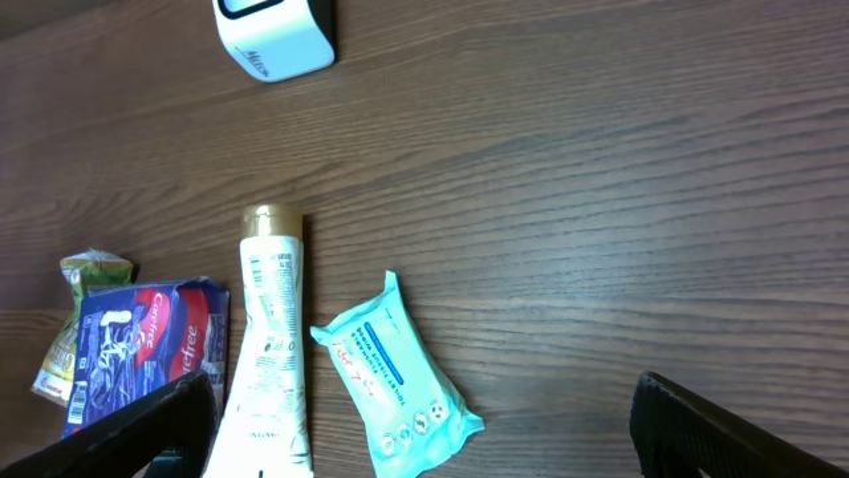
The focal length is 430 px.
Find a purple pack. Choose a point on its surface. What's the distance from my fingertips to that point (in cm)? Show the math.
Where the fingertips would meet: pixel (419, 395), depth ≈ 9.5 cm
Purple pack: pixel (151, 337), depth ≈ 32.5 cm
Forward = object depth - fingertip depth = 32.5 - 9.5 = 23.0 cm
Right of the fingertips ≈ -20.4 cm
Down from the fingertips ≈ 4.2 cm
Straight-line distance = sqrt(forward^2 + right^2 + down^2) = sqrt(23.0^2 + (-20.4)^2 + 4.2^2) = 31.0 cm
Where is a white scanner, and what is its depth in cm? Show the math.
Position in the image: (275, 32)
Edge pixels: (223, 41), (332, 41)
Apparent size = 332 - 223 = 109 px
Actual size ≈ 9.3 cm
Distance = focal length * actual size / apparent size = 430 * 9.3 / 109 = 36.7 cm
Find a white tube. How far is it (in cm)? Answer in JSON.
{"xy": [260, 449], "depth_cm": 30.9}
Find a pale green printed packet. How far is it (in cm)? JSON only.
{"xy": [419, 420], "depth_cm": 27.9}
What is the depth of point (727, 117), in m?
0.278
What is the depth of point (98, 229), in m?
0.459
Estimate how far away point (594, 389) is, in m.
0.274
